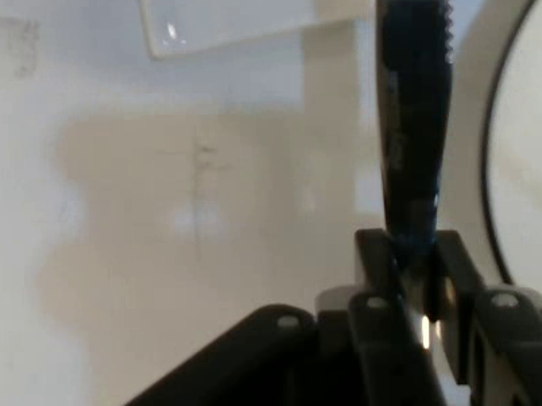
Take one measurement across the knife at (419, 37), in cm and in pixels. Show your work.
Actual size ≈ 1.4 cm
Opposite edges: (376, 37), (449, 37)
Apparent size = 449 − 376 = 73 px
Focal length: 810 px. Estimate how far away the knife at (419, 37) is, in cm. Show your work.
Depth = focal length × actual size / apparent size = 810 × 1.4 / 73 = 15.5 cm
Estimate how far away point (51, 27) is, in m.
0.27
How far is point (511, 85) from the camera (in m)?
0.24
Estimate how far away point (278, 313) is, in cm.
13.8
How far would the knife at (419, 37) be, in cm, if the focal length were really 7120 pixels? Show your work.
Depth = focal length × actual size / apparent size = 7120 × 1.4 / 73 = 136.5 cm
